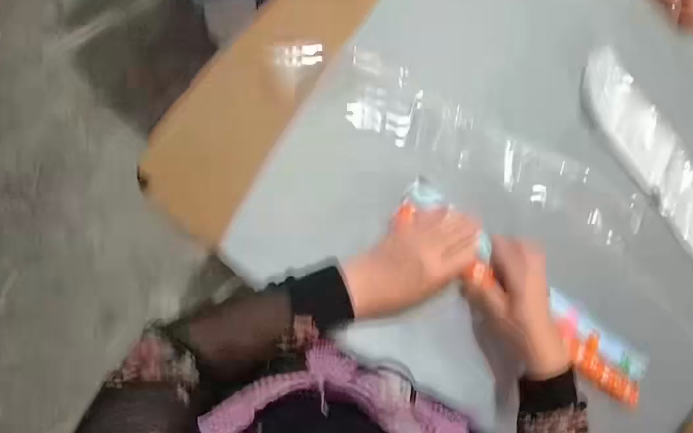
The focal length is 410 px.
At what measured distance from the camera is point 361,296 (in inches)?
15.38

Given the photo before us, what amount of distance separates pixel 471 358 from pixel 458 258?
6.01 inches

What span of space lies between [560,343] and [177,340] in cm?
39.1

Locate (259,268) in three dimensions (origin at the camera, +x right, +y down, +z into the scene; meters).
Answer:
(-0.092, 0.054, 0.414)

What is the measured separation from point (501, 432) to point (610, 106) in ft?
1.71

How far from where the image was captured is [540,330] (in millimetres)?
386

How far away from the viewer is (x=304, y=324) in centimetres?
38.0

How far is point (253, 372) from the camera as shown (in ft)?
1.16

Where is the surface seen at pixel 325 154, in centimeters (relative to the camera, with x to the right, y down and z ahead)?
(-2.5, -7.1, 45.8)

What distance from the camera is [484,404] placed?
1.493 feet

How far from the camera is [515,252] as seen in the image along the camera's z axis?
16.63 inches

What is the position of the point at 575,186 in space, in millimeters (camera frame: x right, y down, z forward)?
(314, -44, 494)

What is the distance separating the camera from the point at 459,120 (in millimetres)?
488

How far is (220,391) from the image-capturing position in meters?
0.34

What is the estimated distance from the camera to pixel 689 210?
0.51 meters
